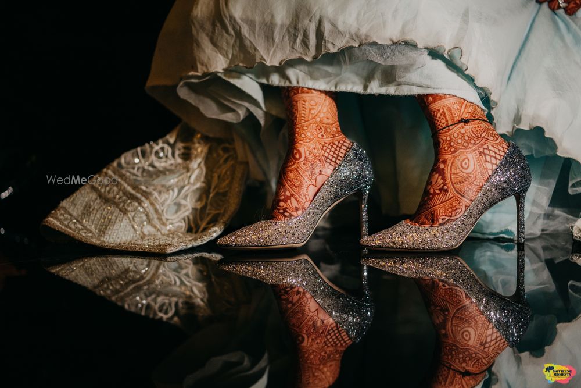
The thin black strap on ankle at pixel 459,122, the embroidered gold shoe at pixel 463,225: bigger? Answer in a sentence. It'd be the embroidered gold shoe.
